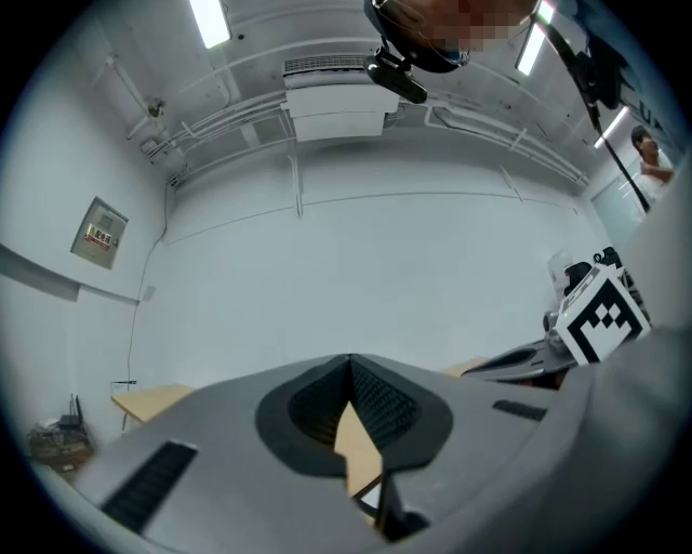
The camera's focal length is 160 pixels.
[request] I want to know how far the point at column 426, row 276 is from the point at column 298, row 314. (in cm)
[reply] 81.2
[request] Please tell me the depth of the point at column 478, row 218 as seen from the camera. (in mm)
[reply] 1117
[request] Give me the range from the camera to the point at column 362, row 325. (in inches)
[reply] 35.1
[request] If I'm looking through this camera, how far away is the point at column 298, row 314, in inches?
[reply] 35.7
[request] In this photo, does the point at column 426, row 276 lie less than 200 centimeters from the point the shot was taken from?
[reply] Yes.
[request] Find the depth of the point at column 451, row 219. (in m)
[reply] 1.105
